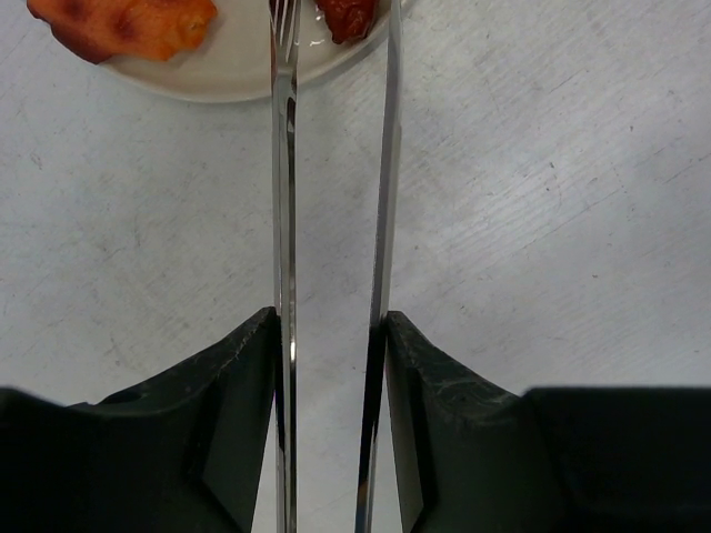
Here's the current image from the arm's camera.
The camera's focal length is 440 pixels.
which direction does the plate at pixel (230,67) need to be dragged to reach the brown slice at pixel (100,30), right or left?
Left
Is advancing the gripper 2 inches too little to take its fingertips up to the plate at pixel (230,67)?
Yep
